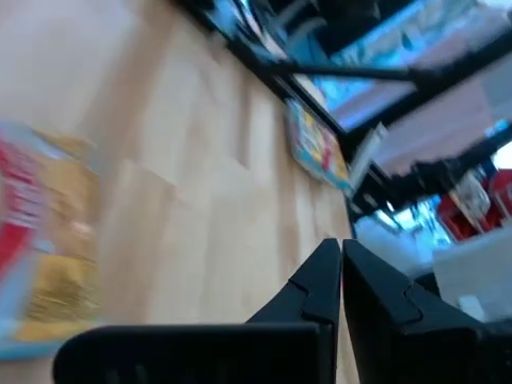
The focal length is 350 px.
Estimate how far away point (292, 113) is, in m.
0.549
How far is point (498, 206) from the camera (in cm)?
274.2
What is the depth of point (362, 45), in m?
2.959
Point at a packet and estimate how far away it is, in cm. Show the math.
Position in the image: (31, 181)
Opposite edges: (31, 356), (32, 130)
Apparent span = √((32 − 31)² + (356 − 130)²) = 226 px
Actual span ≈ 11.7 cm
Depth = focal length × actual span ÷ apparent span = 350 × 11.7 ÷ 226 = 18.1 cm
